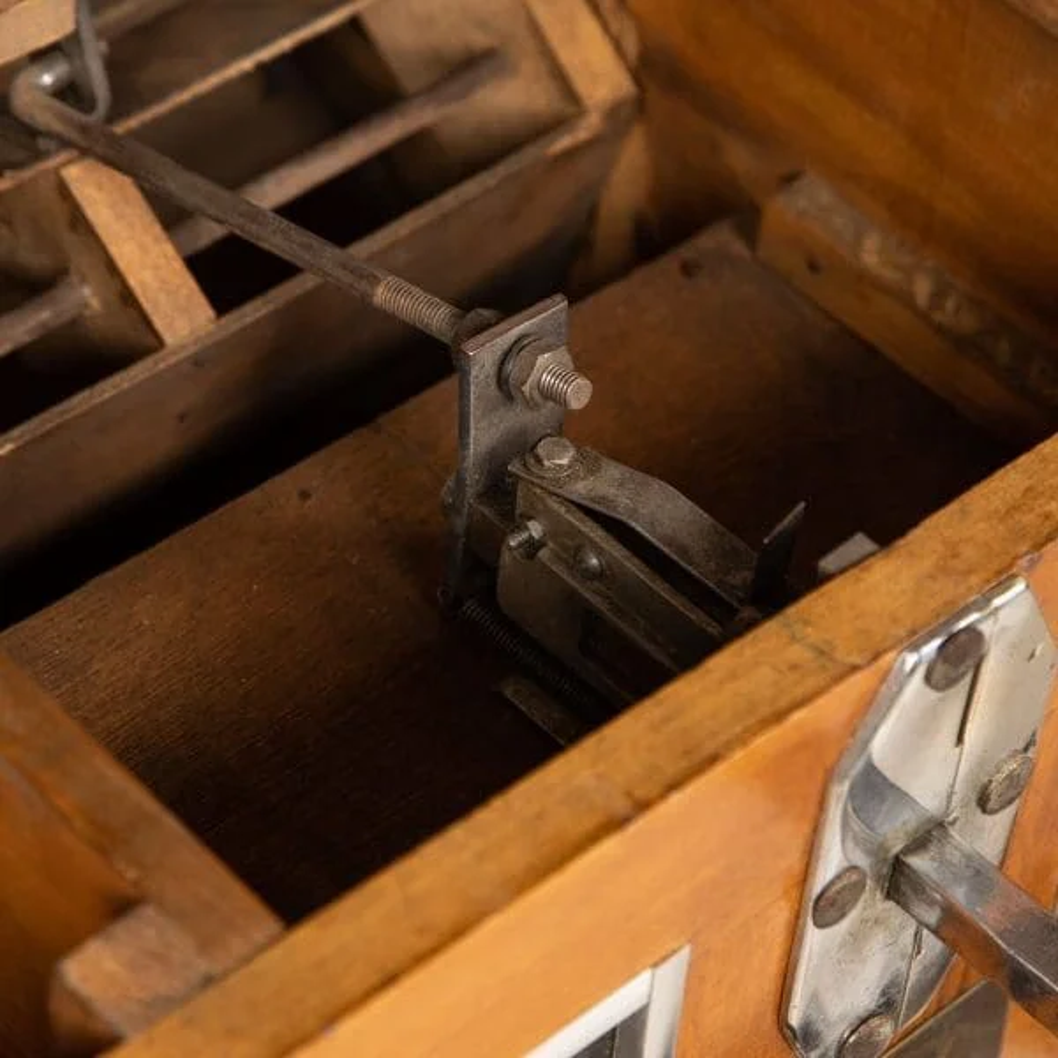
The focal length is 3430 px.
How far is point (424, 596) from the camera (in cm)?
66.1
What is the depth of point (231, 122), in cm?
76.5
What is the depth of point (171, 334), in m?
0.674
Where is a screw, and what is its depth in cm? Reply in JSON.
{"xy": [956, 658], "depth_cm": 55.9}
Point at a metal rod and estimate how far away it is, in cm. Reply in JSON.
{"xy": [228, 208], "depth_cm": 64.3}
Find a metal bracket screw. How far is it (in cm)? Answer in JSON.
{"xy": [543, 376], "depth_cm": 60.1}
